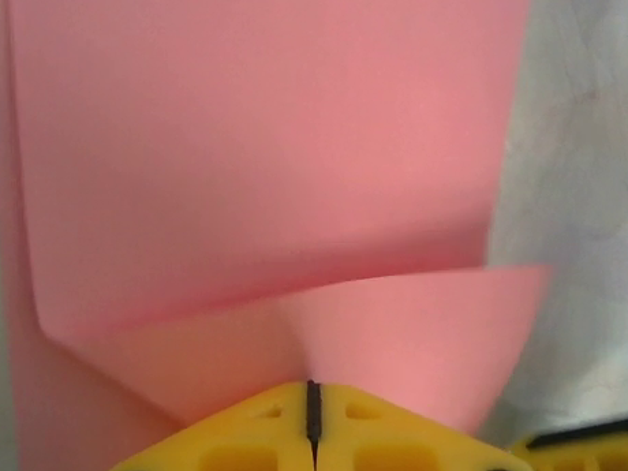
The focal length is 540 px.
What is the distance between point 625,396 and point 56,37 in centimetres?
24.5

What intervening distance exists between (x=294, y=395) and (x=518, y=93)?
0.087m

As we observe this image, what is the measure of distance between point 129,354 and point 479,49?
0.090 m

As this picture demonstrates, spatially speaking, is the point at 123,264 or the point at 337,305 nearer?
the point at 123,264

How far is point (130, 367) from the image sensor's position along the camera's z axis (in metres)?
0.079

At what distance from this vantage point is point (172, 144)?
0.246 ft

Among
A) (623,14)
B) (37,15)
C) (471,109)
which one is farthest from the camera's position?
(623,14)

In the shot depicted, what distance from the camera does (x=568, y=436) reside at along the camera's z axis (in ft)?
0.469

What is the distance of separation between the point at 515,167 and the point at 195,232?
8.6 centimetres

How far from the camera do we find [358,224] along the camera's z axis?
102 millimetres

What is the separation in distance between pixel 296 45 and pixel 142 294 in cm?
4.5

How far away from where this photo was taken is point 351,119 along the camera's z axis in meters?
0.094

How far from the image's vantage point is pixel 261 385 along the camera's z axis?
0.096 metres

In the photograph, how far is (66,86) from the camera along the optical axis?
6.4 centimetres

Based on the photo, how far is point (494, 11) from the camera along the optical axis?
112 millimetres

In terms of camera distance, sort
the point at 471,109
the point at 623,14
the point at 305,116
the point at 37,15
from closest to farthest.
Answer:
the point at 37,15 → the point at 305,116 → the point at 471,109 → the point at 623,14

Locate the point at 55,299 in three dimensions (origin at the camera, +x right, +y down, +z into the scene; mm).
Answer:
(-34, 8, 70)

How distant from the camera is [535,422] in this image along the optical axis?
17.4 cm

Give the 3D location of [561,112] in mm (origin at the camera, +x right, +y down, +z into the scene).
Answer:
(65, -32, 138)

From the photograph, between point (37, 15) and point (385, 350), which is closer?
point (37, 15)

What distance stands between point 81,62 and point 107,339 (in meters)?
0.038

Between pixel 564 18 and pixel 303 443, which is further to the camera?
pixel 564 18

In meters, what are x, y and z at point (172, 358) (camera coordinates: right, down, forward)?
(-0.022, 0.019, 0.083)
